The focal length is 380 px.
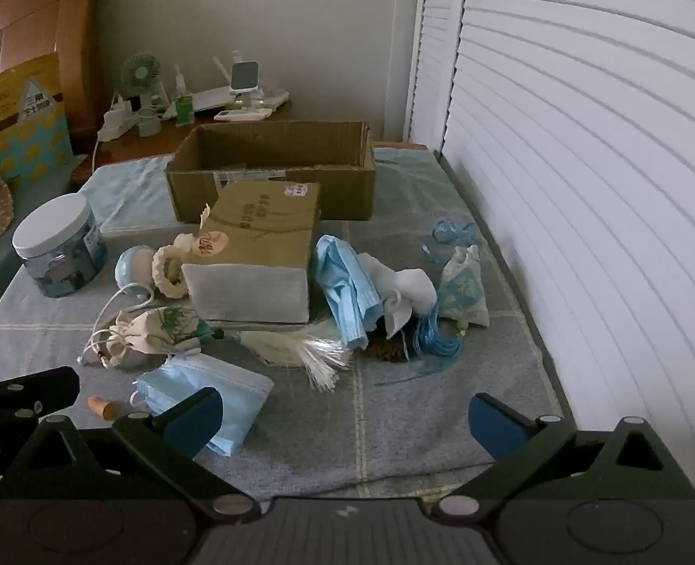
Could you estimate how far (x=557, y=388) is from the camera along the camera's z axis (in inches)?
10.49

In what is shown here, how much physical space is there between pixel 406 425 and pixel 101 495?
21.5cm

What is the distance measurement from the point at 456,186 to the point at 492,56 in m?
0.190

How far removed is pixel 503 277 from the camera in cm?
35.8

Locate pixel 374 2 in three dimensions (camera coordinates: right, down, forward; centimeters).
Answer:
(7.3, -75.3, 82.6)

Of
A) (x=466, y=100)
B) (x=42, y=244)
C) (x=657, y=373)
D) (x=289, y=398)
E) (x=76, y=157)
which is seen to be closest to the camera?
(x=657, y=373)

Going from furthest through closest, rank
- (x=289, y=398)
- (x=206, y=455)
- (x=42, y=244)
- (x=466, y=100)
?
(x=466, y=100) → (x=42, y=244) → (x=289, y=398) → (x=206, y=455)

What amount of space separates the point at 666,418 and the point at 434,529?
203 millimetres

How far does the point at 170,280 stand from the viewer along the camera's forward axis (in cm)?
31.2

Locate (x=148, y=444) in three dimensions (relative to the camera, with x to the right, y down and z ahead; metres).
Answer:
(-0.043, 0.034, 0.069)

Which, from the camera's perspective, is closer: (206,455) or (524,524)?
(524,524)

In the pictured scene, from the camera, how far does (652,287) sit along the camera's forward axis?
0.578 feet

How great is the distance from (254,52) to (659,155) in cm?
102.7

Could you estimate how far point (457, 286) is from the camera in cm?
30.4

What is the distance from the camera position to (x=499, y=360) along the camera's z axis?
28.0 centimetres

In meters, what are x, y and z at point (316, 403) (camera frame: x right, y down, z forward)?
(-0.021, 0.082, 0.251)

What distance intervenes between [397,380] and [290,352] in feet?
0.262

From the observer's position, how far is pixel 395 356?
0.898 ft

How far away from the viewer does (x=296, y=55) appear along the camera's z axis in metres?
0.921

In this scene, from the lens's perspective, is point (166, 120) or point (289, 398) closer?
point (289, 398)

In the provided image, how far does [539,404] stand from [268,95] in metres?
0.958

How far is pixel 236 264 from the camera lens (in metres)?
0.265
